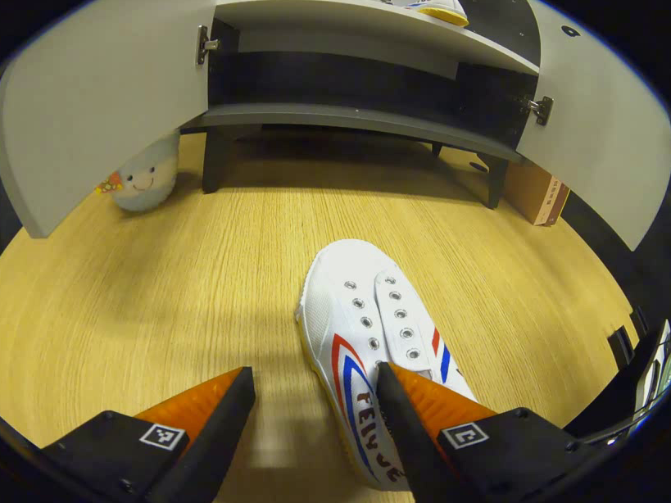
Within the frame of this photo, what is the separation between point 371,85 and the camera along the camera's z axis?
1.526 ft

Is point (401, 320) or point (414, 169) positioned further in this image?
point (414, 169)

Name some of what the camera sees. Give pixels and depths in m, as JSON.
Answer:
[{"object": "wooden floor", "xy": [135, 301], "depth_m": 0.189}, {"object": "shoe cabinet", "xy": [356, 117], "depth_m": 0.285}]

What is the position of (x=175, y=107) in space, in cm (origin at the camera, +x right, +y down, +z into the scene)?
(-14.8, -15.8, 17.9)

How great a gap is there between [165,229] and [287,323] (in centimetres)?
20.2

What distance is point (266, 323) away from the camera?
8.10 inches

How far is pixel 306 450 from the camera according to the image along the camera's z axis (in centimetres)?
12.9

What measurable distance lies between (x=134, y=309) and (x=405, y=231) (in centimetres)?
32.8

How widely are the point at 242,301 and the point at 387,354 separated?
133 millimetres

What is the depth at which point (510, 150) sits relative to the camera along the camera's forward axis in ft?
1.116

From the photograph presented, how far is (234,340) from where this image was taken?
18.7cm

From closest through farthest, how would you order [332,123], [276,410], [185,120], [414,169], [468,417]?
1. [468,417]
2. [276,410]
3. [185,120]
4. [332,123]
5. [414,169]

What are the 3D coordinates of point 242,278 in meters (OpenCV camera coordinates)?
(-0.089, 0.029, 0.237)

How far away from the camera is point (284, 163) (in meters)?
0.443

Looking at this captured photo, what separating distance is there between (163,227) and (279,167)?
23.5cm

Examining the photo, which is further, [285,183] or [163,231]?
[285,183]

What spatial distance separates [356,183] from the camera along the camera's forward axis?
416mm

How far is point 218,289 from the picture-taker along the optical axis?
0.222m
